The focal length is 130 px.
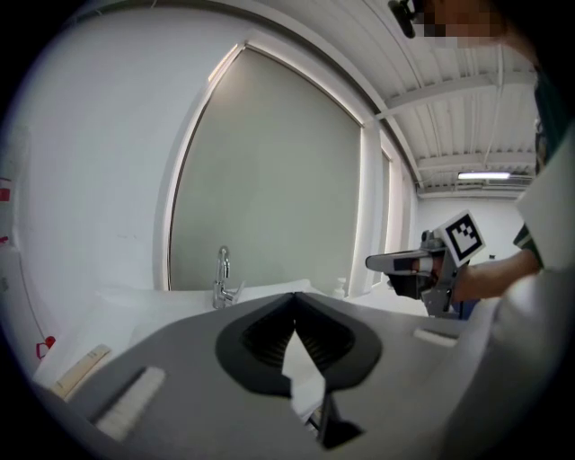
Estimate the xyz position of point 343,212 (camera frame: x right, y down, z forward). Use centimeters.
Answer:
(49.4, -15.2, 118.2)

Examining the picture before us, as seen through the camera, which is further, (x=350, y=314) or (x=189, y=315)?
(x=189, y=315)

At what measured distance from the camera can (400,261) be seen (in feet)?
0.551

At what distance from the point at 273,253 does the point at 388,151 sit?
2.401 metres

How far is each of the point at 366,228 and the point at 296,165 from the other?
966mm

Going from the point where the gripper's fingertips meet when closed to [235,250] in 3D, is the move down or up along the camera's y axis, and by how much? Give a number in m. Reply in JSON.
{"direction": "down", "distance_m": 0.058}

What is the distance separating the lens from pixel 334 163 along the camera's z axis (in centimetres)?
108.3

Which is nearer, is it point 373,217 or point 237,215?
point 237,215

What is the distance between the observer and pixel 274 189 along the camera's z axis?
0.783 meters

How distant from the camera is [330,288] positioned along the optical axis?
1.137m

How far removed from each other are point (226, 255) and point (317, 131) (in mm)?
1131

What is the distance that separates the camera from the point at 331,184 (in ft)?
3.485

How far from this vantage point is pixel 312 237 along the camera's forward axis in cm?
97.1

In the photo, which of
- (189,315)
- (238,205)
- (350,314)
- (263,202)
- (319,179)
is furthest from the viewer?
(319,179)

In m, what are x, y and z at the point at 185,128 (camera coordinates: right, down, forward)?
(-0.463, -0.451, 0.429)

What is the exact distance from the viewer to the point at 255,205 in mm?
724

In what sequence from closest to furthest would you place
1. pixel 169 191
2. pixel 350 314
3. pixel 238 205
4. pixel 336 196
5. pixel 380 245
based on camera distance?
pixel 350 314
pixel 169 191
pixel 238 205
pixel 336 196
pixel 380 245

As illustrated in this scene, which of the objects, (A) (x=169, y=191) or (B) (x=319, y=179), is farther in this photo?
(B) (x=319, y=179)

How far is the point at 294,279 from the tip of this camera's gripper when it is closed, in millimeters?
844

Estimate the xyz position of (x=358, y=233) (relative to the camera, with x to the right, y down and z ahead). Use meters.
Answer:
(0.731, 0.044, 1.355)

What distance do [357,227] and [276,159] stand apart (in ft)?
3.459

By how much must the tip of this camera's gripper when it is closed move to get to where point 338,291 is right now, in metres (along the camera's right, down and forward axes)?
(0.192, 0.204, 0.400)

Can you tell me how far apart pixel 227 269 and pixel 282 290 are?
0.405 meters

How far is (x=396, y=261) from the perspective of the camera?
6.79 inches

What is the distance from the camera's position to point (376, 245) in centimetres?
131.4

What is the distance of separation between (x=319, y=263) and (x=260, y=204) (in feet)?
2.100

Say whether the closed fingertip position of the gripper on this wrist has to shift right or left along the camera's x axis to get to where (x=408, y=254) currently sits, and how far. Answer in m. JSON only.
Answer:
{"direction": "right", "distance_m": 0.169}
